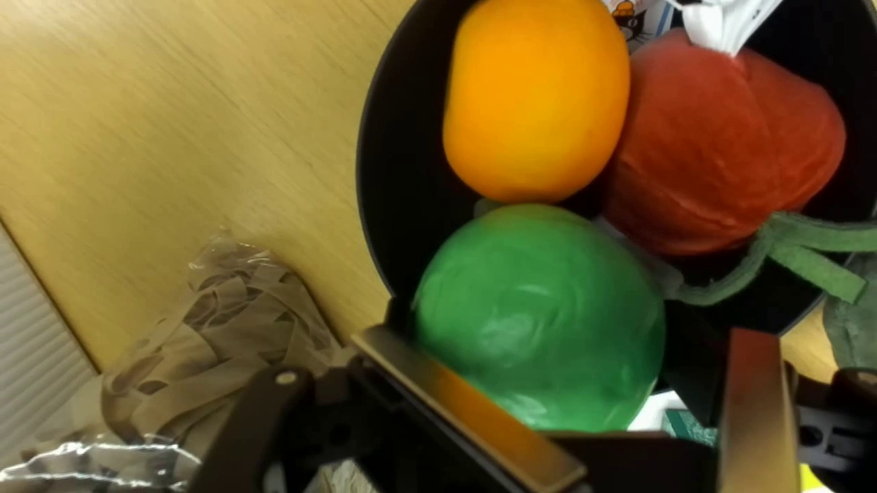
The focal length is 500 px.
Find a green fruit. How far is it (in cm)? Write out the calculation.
Location: (540, 305)
Endpoints: (447, 241), (650, 392)
Apparent span = sqrt((650 - 447)^2 + (392 - 241)^2) = 253 px
Physical span ≈ 6.8 cm
Distance = focal length * physical span / apparent span = 500 * 6.8 / 253 = 13.4 cm
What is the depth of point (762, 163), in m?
0.148
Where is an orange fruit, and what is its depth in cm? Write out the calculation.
Location: (540, 64)
Endpoints: (446, 101), (627, 101)
Apparent span = 627 - 446 = 181 px
Physical span ≈ 5.6 cm
Distance = focal length * physical span / apparent span = 500 * 5.6 / 181 = 15.5 cm
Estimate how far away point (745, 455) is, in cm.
7.8
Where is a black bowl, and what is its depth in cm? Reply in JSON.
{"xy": [817, 35], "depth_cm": 16.0}
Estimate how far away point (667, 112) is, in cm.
15.2
